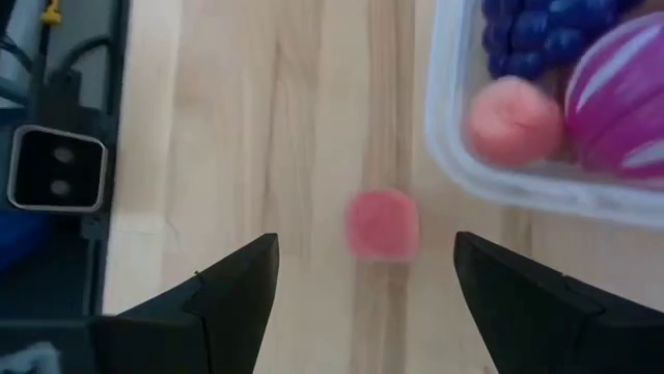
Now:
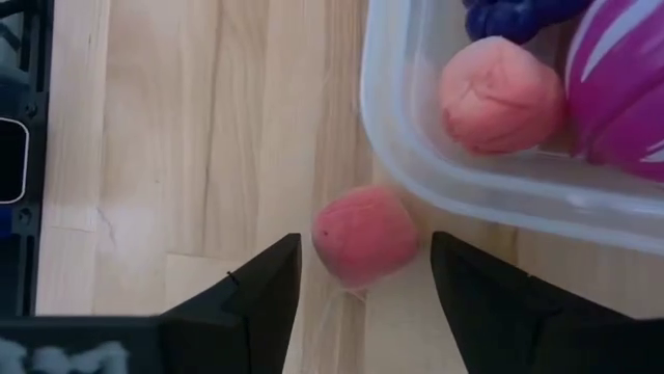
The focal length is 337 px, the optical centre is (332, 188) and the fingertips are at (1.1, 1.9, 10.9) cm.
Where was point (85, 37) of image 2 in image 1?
[155, 69]
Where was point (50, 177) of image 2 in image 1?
[118, 188]
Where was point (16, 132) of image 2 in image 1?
[93, 148]
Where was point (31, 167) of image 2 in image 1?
[104, 180]
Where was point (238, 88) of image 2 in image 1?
[294, 114]
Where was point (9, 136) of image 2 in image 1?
[87, 151]
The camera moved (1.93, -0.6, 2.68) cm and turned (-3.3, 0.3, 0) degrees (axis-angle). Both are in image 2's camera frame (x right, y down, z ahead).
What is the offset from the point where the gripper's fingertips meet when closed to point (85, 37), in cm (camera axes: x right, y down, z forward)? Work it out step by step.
Same point in image 1: (155, 69)
Lens distortion: small
Without the rotation = (155, 69) rotated by (3.3, -0.3, 0) degrees = (149, 46)
Shift in x = 149 - 85 = 64 px
Pixels from centre = 149 - 332 = -183 px
Depth = (focal length × move right - pixels from centre × move ahead) / shift = (337 × 1.93 - (-183) × 2.68) / 64 = (650.41 - (-490.44)) / 64 = 1140.85 / 64 = 17.8 cm
Right of the camera ≈ -13.3 cm
Down from the camera ≈ -8.1 cm
Offset = (right, down, depth) - fingertips = (-13.3, -8.1, 17.8) - (1.1, 1.9, 10.9) = (-14.4, -10.0, 6.9) cm
Between the fingers? no
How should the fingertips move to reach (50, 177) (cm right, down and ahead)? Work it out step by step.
Same point in image 1: (118, 188)
Lens distortion: small
Without the rotation = (118, 188) rotated by (3.3, -0.3, 0) degrees = (115, 169)
Shift in x = 115 - 50 = 65 px
Pixels from centre = 115 - 332 = -217 px
Depth = (focal length × move right - pixels from centre × move ahead) / shift = (337 × 1.93 - (-217) × 2.68) / 65 = (650.41 - (-581.56)) / 65 = 1231.97 / 65 = 19.0 cm
Right of the camera ≈ -16.2 cm
Down from the camera ≈ -0.7 cm
Offset = (right, down, depth) - fingertips = (-16.2, -0.7, 19.0) - (1.1, 1.9, 10.9) = (-17.3, -2.6, 8.1) cm
Between the fingers? no
